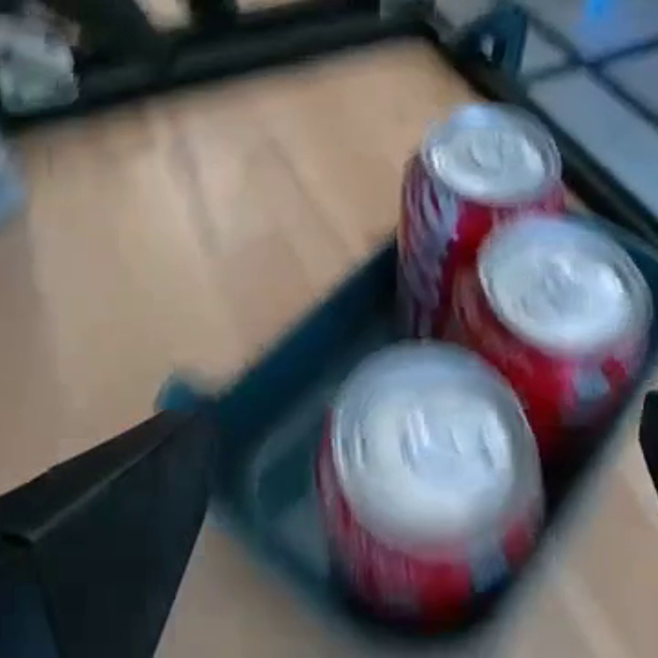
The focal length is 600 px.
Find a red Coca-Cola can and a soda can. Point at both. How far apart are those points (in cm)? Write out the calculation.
Red Coca-Cola can: pixel (483, 172), depth ≈ 22.6 cm
Soda can: pixel (426, 465), depth ≈ 15.6 cm
Difference in the image plane ≈ 9.9 cm
Depth difference = 22.6 - 15.6 = 7.0 cm
Distance = √(difference in the image plane² + depth difference²) = √(9.9² + 7.0²) = 12.1 cm
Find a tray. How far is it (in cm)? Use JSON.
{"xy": [273, 408], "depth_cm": 28.6}
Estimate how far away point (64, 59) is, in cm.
43.5
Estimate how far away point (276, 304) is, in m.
0.344
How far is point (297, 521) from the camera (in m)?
0.268
